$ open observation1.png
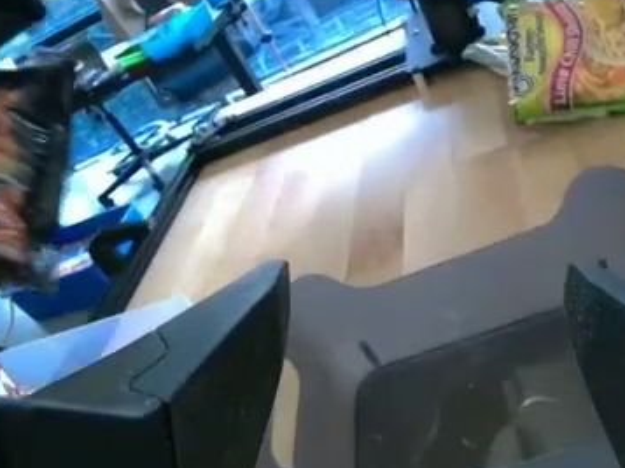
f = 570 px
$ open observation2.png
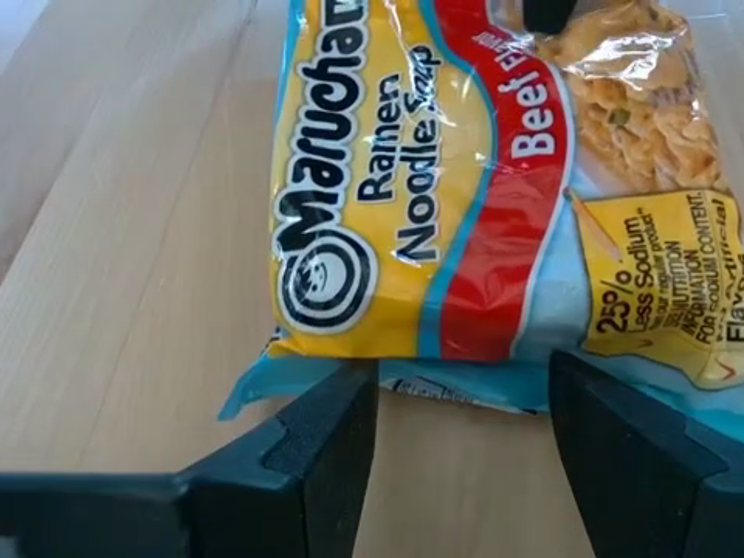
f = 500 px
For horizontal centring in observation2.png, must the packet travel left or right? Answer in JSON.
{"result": "left"}
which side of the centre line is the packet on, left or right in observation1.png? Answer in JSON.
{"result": "right"}
